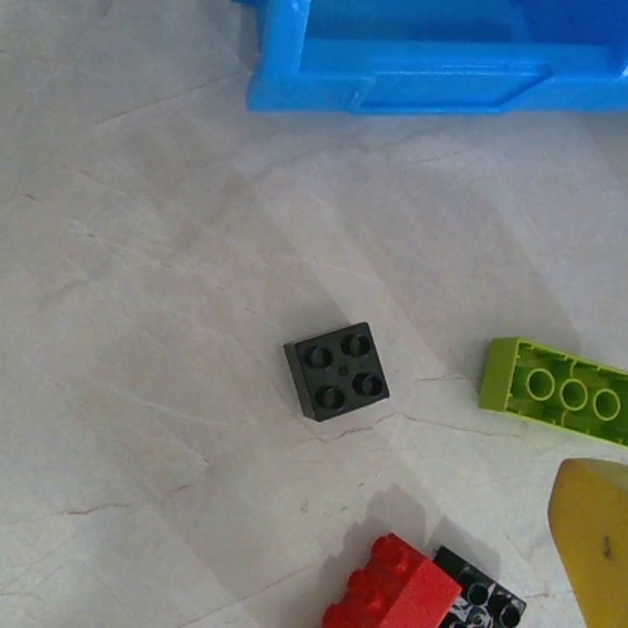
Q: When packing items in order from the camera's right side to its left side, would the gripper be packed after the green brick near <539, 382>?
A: Yes.
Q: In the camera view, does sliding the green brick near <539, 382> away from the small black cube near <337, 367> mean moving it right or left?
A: Right.
